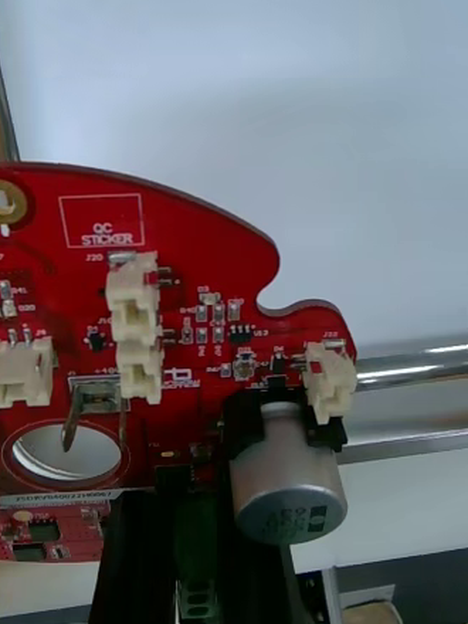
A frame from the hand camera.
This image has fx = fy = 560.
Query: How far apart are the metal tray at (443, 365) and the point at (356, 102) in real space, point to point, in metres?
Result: ~0.122 metres
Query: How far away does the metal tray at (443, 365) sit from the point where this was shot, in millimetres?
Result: Estimated at 239 millimetres.
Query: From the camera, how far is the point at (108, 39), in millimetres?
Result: Somewhere near 142 millimetres.
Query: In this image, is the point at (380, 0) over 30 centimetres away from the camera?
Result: no
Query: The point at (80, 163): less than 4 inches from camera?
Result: no
